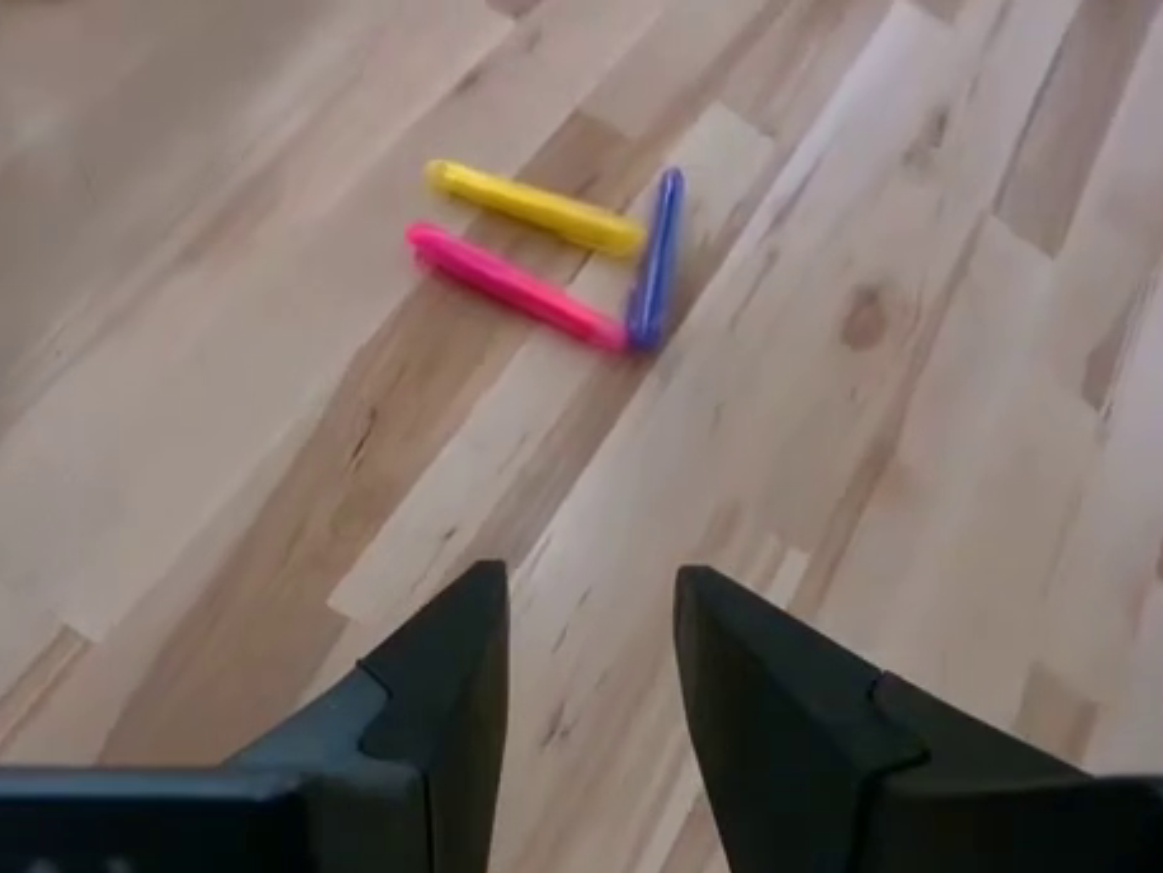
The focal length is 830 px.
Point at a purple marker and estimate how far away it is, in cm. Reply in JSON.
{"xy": [646, 305], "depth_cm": 31.5}
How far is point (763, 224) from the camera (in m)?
0.350
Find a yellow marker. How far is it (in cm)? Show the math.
Position in the image: (590, 227)
Edge pixels: (428, 173), (640, 243)
Size in pixels = √((640 - 428)² + (243 - 173)²) = 223 px
True size ≈ 8.6 cm
Depth = focal length · true size / size in pixels = 830 · 8.6 / 223 = 32.0 cm
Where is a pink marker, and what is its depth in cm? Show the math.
Position in the image: (443, 252)
Edge pixels: (408, 234), (626, 343)
Size in pixels = √((626 - 408)² + (343 - 234)²) = 244 px
True size ≈ 9.0 cm
Depth = focal length · true size / size in pixels = 830 · 9.0 / 244 = 30.6 cm
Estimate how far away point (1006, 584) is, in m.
0.318
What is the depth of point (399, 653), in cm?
7.6
